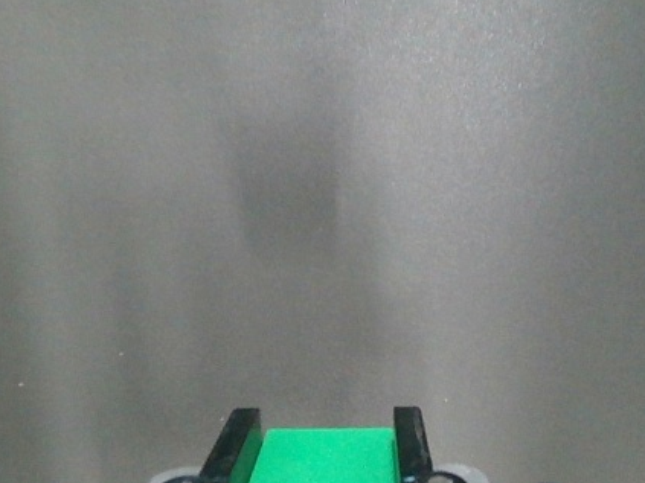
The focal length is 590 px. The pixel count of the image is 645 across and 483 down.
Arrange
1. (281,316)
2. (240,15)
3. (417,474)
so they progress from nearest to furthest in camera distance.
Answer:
(417,474) < (240,15) < (281,316)

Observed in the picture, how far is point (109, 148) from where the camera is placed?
0.796 feet

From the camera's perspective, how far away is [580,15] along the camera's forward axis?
221 mm

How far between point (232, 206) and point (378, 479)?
5.65 inches

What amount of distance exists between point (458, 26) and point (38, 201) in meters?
0.18

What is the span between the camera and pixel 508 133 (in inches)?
9.13

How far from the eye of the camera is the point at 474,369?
25.2cm

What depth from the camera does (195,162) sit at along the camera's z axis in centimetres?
24.2

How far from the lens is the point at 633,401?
0.824ft

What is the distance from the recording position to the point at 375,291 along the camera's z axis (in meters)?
0.25

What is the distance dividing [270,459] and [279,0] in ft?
0.55

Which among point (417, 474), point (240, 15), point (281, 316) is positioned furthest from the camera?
point (281, 316)

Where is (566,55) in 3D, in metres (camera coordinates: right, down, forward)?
(0.095, -0.073, 0.225)

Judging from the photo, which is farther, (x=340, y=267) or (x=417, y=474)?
(x=340, y=267)

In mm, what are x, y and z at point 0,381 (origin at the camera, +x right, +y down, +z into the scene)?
(-140, 61, 266)

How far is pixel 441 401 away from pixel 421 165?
0.340 ft

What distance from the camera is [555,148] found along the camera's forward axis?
0.23 m

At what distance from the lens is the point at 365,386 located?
0.26 meters

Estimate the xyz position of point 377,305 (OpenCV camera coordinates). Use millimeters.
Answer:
(23, 27, 249)

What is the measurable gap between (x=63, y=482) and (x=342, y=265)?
16.2 cm

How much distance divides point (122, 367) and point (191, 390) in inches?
1.22

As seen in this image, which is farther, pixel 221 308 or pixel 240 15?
pixel 221 308
